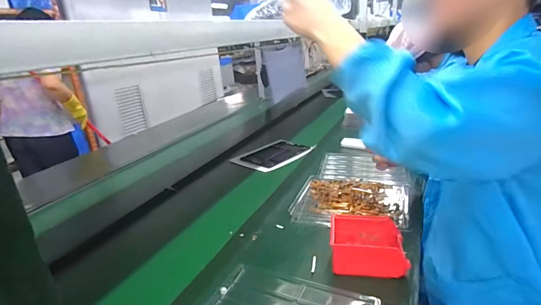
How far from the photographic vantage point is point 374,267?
0.597m

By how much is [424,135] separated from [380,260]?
273 millimetres

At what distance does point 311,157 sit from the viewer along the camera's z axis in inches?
46.60

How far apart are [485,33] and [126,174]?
1147 mm

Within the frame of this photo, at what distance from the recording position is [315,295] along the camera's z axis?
587 mm

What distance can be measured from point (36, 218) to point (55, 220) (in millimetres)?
45

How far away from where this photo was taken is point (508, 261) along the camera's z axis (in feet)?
1.857

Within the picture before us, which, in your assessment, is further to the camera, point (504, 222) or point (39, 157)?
point (39, 157)

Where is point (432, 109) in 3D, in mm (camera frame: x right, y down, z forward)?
(202, -53, 417)

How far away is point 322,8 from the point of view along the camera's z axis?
52.1cm

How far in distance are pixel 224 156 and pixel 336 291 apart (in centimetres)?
77.3

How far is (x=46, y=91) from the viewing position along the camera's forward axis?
1750 mm

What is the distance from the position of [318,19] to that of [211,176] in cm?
68.1

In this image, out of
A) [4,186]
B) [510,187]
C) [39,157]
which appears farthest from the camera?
[39,157]

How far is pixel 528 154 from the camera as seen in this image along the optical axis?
51.2cm

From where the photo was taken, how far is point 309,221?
80.0 cm

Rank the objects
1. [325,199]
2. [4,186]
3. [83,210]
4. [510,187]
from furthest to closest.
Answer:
[83,210] → [325,199] → [510,187] → [4,186]

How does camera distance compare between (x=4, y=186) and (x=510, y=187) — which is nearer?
(x=4, y=186)

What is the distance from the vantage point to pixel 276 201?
0.892 meters

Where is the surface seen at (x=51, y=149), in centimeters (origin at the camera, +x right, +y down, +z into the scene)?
(-121.7, -1.7, 190.8)

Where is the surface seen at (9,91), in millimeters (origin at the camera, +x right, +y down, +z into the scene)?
(-1337, -311, 1759)

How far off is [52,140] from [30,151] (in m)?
0.131

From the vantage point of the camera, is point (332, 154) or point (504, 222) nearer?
point (504, 222)
